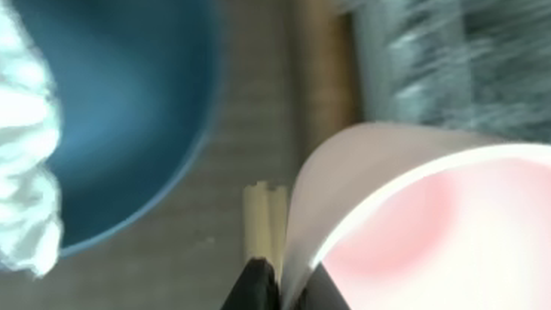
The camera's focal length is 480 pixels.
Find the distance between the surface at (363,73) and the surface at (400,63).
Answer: That's roughly 1.4in.
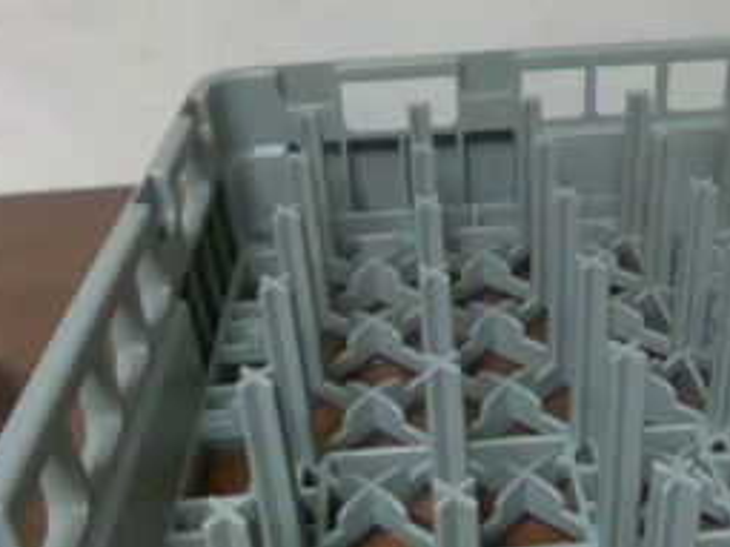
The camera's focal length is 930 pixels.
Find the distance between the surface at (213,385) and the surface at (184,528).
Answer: That's roughly 3.1in.
